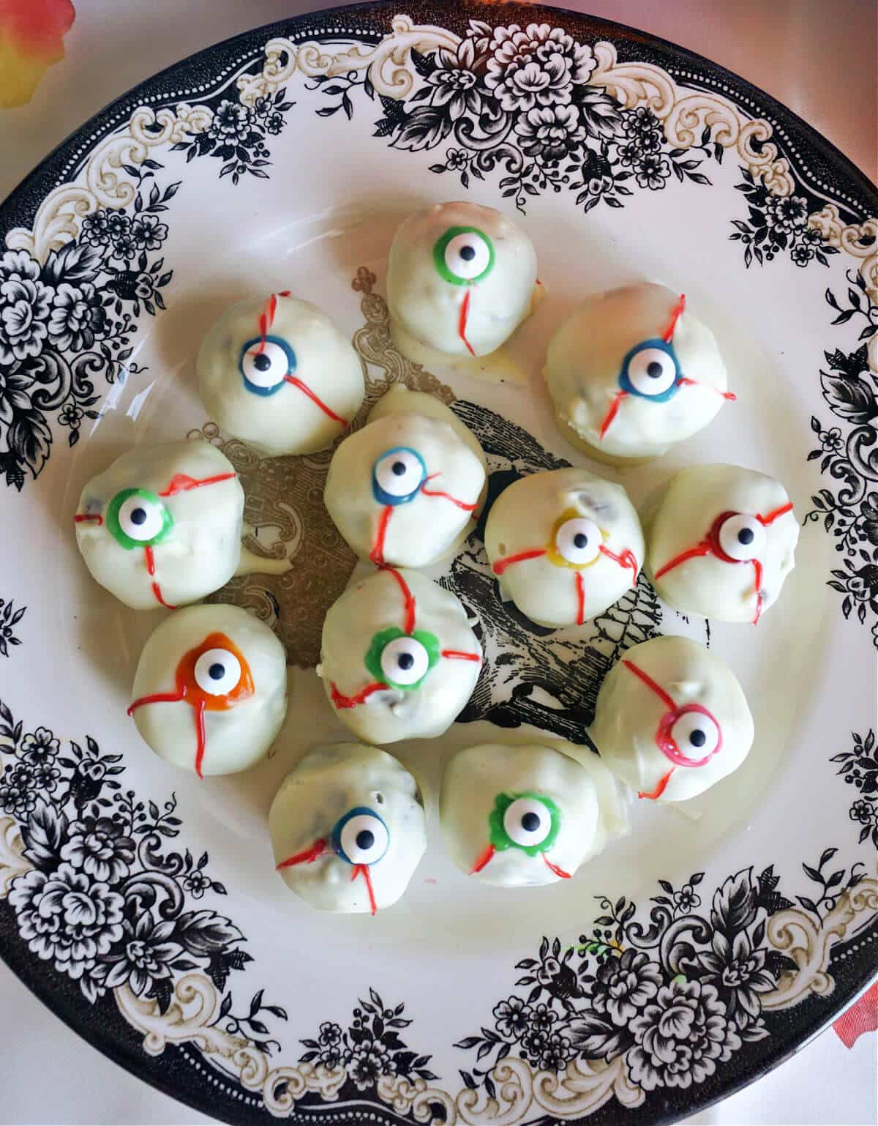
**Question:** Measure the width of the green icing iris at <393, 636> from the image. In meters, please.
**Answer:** From the image, the width of the green icing iris at <393, 636> is estimated at 0.017 m.

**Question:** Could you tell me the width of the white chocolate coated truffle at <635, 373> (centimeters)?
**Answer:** A gripper closing on the white chocolate coated truffle at <635, 373> needs an opening of about 3.9 cm.

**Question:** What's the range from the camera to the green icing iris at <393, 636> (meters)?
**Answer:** The estimated depth of the green icing iris at <393, 636> from the camera is 0.237 m.

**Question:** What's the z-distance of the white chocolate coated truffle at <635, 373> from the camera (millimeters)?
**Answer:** Looking through the camera, the white chocolate coated truffle at <635, 373> is about 240 mm away.

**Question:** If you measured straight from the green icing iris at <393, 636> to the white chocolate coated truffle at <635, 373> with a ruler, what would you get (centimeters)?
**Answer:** A straight line from the green icing iris at <393, 636> to the white chocolate coated truffle at <635, 373> would be 7.9 cm long.

